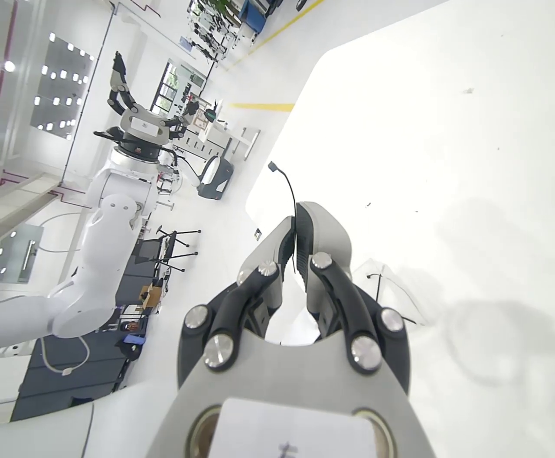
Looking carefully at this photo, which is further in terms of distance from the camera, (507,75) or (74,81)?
(74,81)

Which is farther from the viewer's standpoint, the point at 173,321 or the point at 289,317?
the point at 173,321

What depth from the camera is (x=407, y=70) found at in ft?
1.180

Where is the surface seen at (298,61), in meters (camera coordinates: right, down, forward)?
(0.061, -1.930, 2.436)

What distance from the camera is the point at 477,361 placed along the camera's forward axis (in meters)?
0.192

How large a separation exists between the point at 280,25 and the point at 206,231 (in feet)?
12.272

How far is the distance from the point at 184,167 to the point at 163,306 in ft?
9.158

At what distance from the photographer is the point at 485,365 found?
7.37 inches

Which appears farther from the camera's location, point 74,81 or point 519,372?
point 74,81

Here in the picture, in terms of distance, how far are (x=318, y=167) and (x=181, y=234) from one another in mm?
4494

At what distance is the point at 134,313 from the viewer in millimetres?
3895

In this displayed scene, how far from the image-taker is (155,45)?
17.007 feet

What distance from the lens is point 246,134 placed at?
3130mm

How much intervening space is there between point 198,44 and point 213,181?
467.3 centimetres

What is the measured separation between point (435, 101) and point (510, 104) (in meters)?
0.092

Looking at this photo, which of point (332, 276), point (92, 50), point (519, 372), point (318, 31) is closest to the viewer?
point (332, 276)

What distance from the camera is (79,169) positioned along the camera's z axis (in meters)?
5.505

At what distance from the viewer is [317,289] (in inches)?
3.42

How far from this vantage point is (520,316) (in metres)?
0.180

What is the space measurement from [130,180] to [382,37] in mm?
615

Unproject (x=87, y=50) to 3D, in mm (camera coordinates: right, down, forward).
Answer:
(-5317, -4227, 4934)

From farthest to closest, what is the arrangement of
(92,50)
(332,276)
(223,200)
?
(92,50)
(223,200)
(332,276)

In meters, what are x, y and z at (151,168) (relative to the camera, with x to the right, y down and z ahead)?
(-0.281, -0.090, 0.380)
